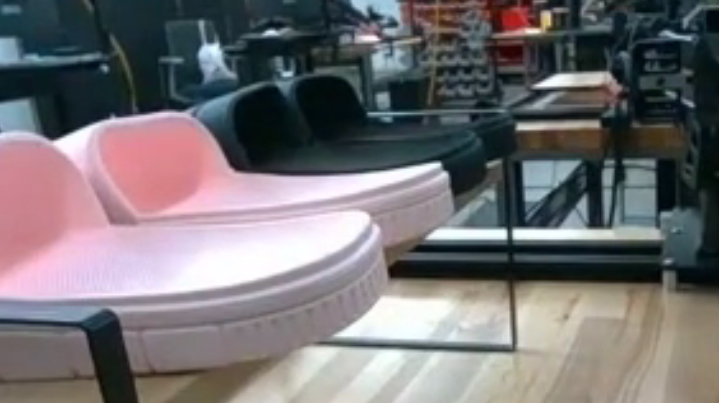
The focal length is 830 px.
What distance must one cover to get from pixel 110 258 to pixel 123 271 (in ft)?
0.057

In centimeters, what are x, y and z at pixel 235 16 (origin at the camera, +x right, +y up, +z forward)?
(-68.4, 106.6, 527.6)

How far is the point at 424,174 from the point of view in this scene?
1.211 feet

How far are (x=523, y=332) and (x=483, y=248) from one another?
19.9cm

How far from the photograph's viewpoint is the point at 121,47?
473.4 centimetres

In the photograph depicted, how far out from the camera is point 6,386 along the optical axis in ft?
0.888

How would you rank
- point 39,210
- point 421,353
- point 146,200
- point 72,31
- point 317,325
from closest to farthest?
point 317,325 < point 39,210 < point 146,200 < point 421,353 < point 72,31

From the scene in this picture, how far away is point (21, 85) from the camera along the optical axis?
4196mm

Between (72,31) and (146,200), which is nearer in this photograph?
(146,200)

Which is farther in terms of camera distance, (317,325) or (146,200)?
(146,200)

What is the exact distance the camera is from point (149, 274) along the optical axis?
283mm

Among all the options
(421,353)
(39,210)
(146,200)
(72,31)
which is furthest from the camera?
(72,31)

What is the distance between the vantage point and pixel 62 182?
0.346 metres

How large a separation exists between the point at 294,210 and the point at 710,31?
0.402 m

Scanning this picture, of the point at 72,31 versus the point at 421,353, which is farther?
the point at 72,31

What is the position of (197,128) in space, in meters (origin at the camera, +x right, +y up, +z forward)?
(-0.076, 0.034, 0.436)

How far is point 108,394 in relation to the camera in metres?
0.231

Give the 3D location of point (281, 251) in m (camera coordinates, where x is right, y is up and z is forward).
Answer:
(-0.024, -0.017, 0.283)

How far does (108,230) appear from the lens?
347 mm

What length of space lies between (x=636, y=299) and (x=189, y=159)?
1.426 feet

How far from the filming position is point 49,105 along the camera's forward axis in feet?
14.125

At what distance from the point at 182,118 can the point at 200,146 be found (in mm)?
15

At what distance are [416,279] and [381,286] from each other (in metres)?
0.557
